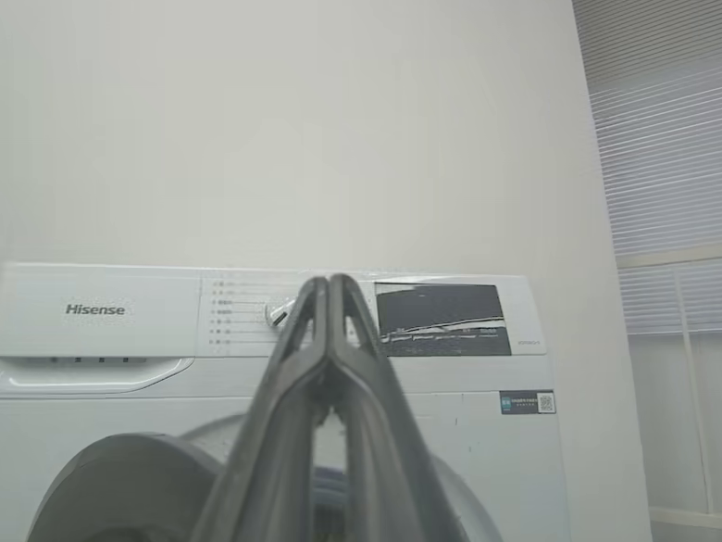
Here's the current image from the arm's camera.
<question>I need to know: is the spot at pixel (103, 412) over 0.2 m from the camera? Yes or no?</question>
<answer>yes</answer>
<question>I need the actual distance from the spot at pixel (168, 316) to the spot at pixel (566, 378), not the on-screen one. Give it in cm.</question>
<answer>approx 100 cm</answer>
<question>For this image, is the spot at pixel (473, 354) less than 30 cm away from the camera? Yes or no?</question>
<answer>no</answer>
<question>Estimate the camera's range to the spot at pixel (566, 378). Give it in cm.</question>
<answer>Estimated at 114 cm.</answer>
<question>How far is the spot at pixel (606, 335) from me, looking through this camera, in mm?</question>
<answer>The camera is 1185 mm from the spot at pixel (606, 335).</answer>
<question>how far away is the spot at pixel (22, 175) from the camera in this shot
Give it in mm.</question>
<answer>896 mm from the camera.</answer>
